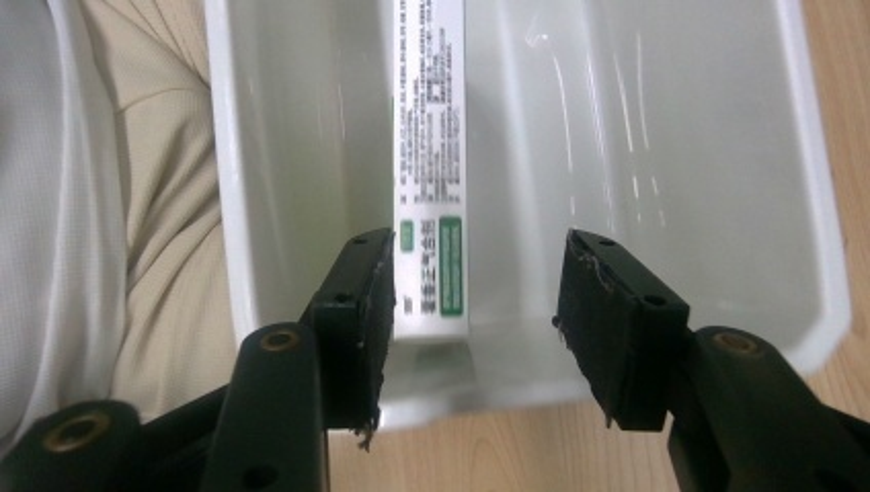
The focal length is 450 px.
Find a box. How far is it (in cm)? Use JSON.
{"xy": [431, 154], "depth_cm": 14.4}
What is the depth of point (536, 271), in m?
0.26
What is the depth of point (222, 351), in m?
0.29
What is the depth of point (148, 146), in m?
0.30
